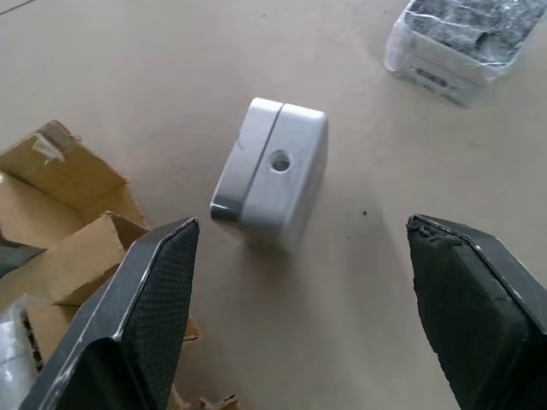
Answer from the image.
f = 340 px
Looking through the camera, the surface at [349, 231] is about 125 mm away.
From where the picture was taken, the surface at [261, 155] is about 99 mm away.
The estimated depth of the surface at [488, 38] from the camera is 113 mm.
